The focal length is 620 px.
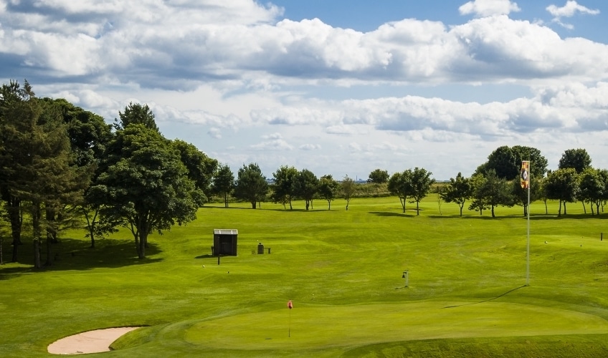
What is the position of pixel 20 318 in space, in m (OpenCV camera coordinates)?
(-18.41, 9.10, 40.53)

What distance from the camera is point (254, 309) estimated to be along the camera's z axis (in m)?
37.6

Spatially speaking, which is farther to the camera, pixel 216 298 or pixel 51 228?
pixel 51 228

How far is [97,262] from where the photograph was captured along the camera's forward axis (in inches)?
2904

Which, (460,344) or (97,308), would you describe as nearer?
(460,344)

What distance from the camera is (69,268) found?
67.1 m

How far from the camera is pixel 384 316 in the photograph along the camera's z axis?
3412 cm

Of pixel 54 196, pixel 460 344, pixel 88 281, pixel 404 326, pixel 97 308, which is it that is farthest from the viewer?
pixel 54 196

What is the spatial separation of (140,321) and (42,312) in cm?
794

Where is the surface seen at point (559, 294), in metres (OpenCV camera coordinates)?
(16.29, 7.38, 39.78)

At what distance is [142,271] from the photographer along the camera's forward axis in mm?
60500

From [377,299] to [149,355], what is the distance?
2067cm

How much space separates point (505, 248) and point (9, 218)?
56.1 meters

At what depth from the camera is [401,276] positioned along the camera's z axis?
56938mm

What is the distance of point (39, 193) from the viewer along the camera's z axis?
62688 millimetres

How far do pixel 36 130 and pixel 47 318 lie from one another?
92.6 feet

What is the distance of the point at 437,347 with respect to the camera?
25.0m

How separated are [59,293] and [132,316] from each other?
11617 millimetres

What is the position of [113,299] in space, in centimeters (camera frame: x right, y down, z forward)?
(-1440, 914, 4722)

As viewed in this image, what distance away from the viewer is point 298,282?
54250 mm

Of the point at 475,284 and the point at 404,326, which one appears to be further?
the point at 475,284

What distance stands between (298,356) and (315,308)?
1297 cm

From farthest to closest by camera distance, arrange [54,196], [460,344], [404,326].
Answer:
[54,196], [404,326], [460,344]
